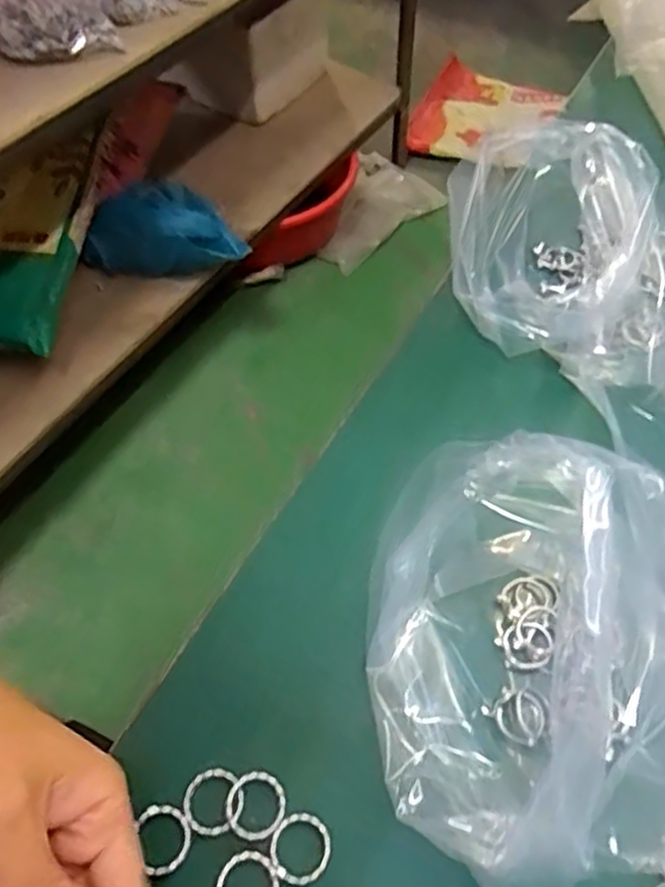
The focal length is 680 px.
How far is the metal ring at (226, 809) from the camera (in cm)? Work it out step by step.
Endpoints: (212, 767), (212, 838)
Actual size ~ 2.8 cm
Size in the image = 838 - 767 = 71 px
Distance = focal length * actual size / size in the image = 680 * 2.8 / 71 = 26.8 cm
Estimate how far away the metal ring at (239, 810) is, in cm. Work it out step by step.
Endpoints: (255, 770), (255, 842)
Actual size ~ 2.9 cm
Size in the image = 842 - 770 = 72 px
Distance = focal length * actual size / size in the image = 680 * 2.9 / 72 = 27.4 cm
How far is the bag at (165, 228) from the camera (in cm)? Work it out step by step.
Endpoints: (82, 247), (249, 248)
Actual size ~ 28.6 cm
Size in the image = sqrt((249 - 82)**2 + (248 - 247)**2) = 167 px
Distance = focal length * actual size / size in the image = 680 * 28.6 / 167 = 116.5 cm
